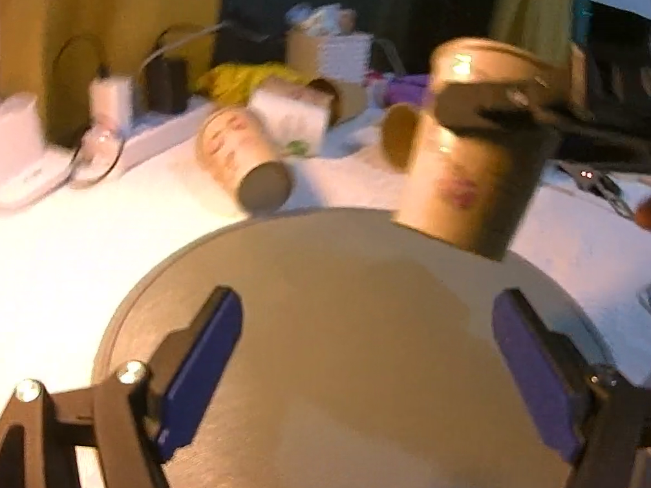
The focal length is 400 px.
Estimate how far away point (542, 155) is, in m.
0.154
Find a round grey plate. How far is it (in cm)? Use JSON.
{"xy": [368, 463], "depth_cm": 14.9}
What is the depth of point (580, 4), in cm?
103.6
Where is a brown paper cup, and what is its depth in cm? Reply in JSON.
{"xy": [400, 122], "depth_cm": 43.8}
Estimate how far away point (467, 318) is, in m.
0.244
